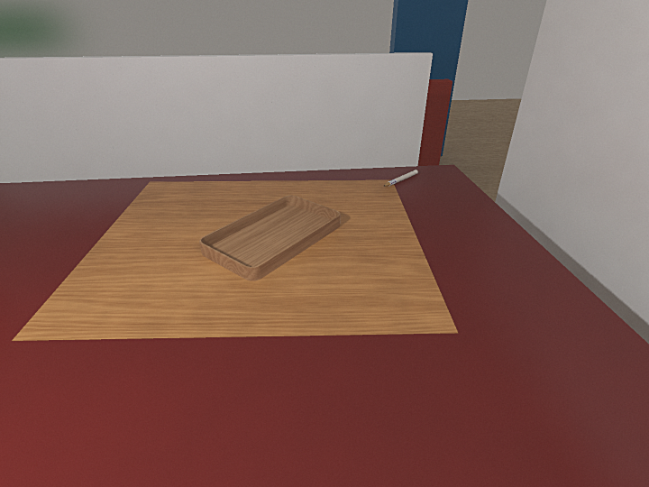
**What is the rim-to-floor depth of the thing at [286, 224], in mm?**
About 18 mm

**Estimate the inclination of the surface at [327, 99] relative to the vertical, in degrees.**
About 0 degrees

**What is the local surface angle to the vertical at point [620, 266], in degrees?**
About 0 degrees

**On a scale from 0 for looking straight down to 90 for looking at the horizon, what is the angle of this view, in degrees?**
About 58 degrees

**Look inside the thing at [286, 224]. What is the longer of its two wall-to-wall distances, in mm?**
About 189 mm

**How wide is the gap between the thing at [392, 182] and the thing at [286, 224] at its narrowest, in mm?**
About 159 mm

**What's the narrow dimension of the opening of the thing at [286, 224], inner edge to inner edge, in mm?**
About 109 mm

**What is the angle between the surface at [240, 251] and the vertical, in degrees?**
About 90 degrees

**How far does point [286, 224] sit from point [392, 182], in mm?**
About 245 mm

